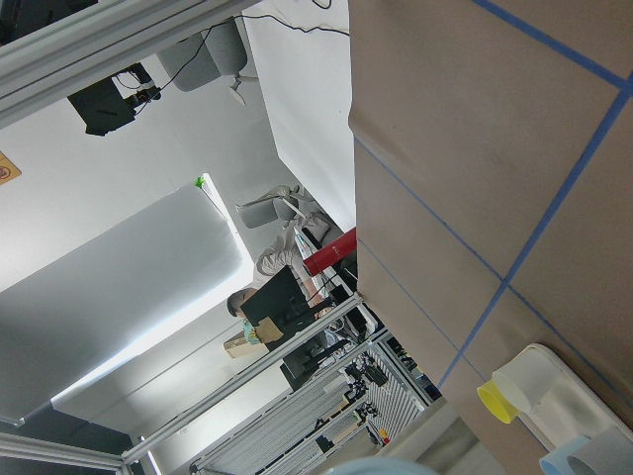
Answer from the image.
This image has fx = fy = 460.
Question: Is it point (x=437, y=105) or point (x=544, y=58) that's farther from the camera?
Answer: Point (x=437, y=105)

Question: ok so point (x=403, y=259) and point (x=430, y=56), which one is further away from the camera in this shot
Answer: Point (x=403, y=259)

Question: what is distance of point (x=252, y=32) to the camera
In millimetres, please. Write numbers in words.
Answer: One thousand three hundred sixty-eight millimetres

